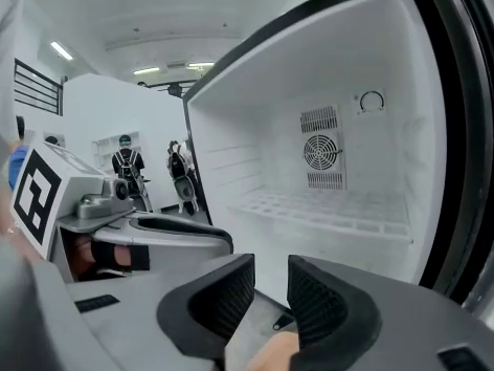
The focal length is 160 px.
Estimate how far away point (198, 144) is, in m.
0.31
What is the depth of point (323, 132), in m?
0.33
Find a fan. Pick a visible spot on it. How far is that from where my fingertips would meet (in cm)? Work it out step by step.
Where the fingertips would meet: pixel (259, 255), depth: about 10.7 cm
Fan: pixel (320, 153), depth: about 34.0 cm
Forward = object depth - fingertip depth = 34.0 - 10.7 = 23.3 cm
Right of the fingertips: about 12.1 cm
Down from the fingertips: about -11.3 cm
Total distance = sqrt(forward^2 + right^2 + down^2) = sqrt(23.3^2 + 12.1^2 + (-11.3)^2) = 28.6 cm
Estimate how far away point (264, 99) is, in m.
0.34
